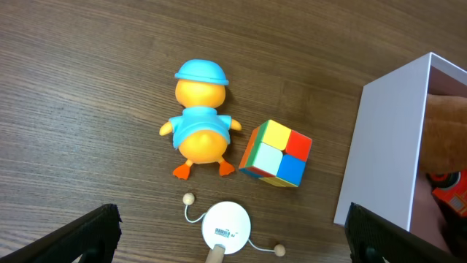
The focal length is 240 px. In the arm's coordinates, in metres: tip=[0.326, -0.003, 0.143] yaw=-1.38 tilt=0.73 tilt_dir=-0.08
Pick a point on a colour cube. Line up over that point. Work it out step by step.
Colour cube: pixel (274, 158)
Where the gripper would land: (196, 199)
Error right in the image ≈ 0.066 m
Error up in the image ≈ 0.039 m
Image right, in the arm's axes = (cos(yaw), sin(yaw)) = (cos(-1.38), sin(-1.38)) = (0.190, -0.982)
Image up, in the arm's axes = (-sin(yaw), cos(yaw)) = (0.982, 0.190)
Move = error right × image right + error up × image up = 0.066 × (0.190, -0.982) + 0.039 × (0.982, 0.190) = (0.051, -0.057) m
New position = tip + move = (0.326, -0.003) + (0.051, -0.057) = (0.377, -0.060) m
Distance to move = √(0.051² + (-0.057)²) = 0.076 m
Lined up before the move (within 0.02 m)? 0.076 ≥ 0.02, so no
